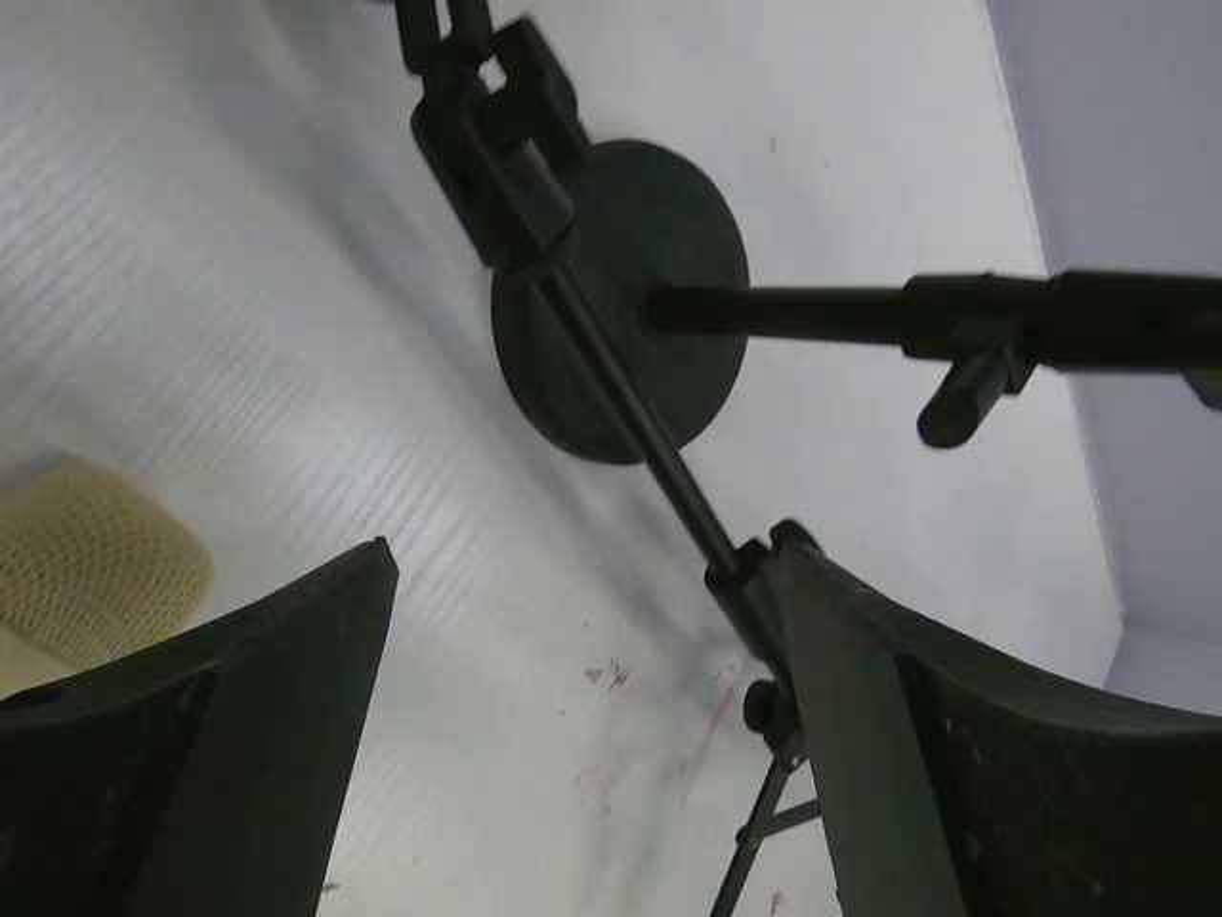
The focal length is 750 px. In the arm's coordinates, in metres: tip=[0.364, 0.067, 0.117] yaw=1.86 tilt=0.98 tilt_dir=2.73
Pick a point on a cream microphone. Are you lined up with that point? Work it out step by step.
Cream microphone: pixel (86, 562)
Spot straight below the gripper: (358, 487)
Offset right in the image ≈ -0.073 m
Offset up in the image ≈ 0.002 m
Image right, in the arm's axes = (cos(yaw), sin(yaw)) = (cos(1.86), sin(1.86)) = (-0.285, 0.958)
Image up, in the arm's axes = (-sin(yaw), cos(yaw)) = (-0.958, -0.285)
Move = offset right × image right + offset up × image up = -0.073 × (-0.285, 0.958) + 0.002 × (-0.958, -0.285) = (0.019, -0.071) m
Target = tip + move = (0.364, 0.067) + (0.019, -0.071) = (0.383, -0.004) m
Distance to move = √(0.019² + (-0.071)²) = 0.073 m
Lined up (within 0.02 m)? 0.073 ≥ 0.02, so no
